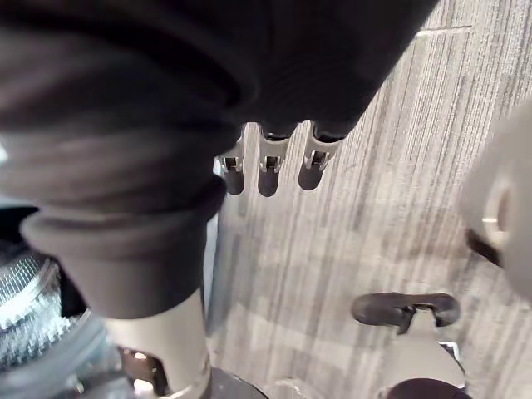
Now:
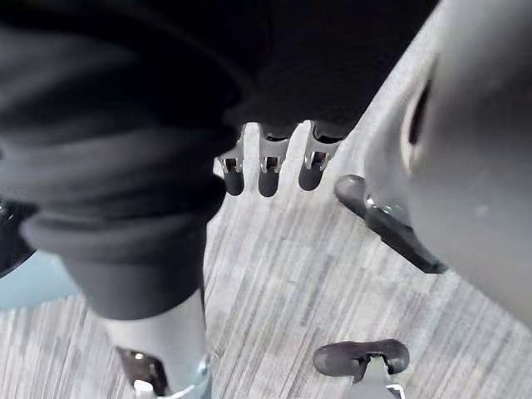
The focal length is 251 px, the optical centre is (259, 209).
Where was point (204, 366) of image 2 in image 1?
on the gripper
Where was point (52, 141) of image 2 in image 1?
on the gripper
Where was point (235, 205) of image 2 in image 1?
[340, 263]
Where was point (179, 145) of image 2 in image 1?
on the gripper
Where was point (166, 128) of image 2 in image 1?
on the gripper
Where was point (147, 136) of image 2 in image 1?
on the gripper
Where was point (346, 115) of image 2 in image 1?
on the gripper
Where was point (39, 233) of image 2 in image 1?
on the gripper
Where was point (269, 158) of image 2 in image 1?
on the gripper
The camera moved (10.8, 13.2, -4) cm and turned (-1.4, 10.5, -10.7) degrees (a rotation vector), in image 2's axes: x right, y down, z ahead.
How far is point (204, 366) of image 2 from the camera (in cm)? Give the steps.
In image 1: it moves with the camera, so can't triangulate
Depth by eye ≈ 8.5 cm
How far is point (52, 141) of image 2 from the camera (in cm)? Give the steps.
In image 1: it moves with the camera, so can't triangulate
Depth by eye ≈ 4.7 cm
